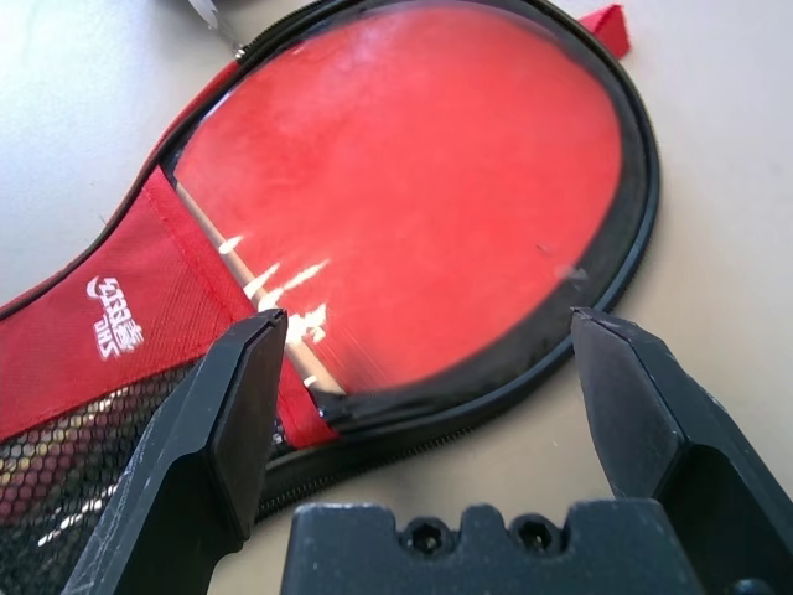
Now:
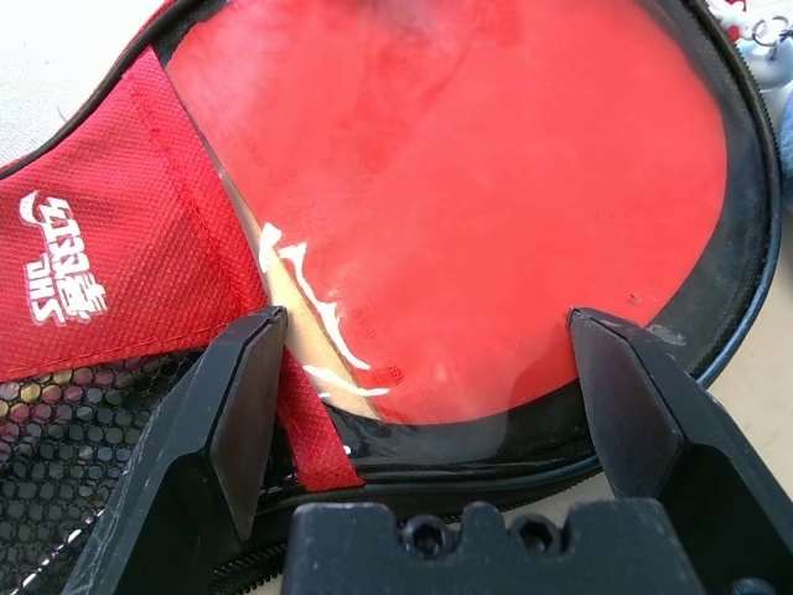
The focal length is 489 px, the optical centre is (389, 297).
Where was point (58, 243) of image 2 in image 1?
[111, 306]
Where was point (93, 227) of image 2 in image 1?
[131, 290]
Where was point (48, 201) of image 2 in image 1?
[104, 281]
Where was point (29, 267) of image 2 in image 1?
[95, 325]
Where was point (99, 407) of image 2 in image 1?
[146, 412]
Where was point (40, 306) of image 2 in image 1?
[104, 348]
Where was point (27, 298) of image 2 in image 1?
[97, 344]
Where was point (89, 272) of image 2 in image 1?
[131, 319]
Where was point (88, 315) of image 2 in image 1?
[133, 346]
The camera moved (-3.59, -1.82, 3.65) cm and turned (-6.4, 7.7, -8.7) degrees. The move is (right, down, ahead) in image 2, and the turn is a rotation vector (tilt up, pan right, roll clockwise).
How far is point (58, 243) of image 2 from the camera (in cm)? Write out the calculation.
Match in image 1: (111, 306)
Lens distortion: small
With the camera's turn undone = (111, 306) rotated by (6.4, -7.7, 8.7) degrees = (20, 198)
Shift in y = 198 - 243 = -45 px
Pixels from centre = 198 - 297 = -99 px
Depth = (focal length × move down - pixels from centre × move ahead) / shift = (489 × (-1.82) - (-99) × 3.65) / (-45) = (-889.98 - (-361.35)) / (-45) = -528.63 / (-45) = 11.7 cm
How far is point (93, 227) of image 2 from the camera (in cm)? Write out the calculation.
Match in image 1: (131, 290)
Lens distortion: small
With the camera's turn undone = (131, 290) rotated by (6.4, -7.7, 8.7) degrees = (45, 184)
Shift in x = 45 - 93 = -48 px
Pixels from centre = 45 - 389 = -344 px
Depth = (focal length × move right - pixels from centre × move ahead) / shift = (489 × (-3.59) - (-344) × 3.65) / (-48) = (-1755.51 - (-1255.6)) / (-48) = -499.91 / (-48) = 10.4 cm
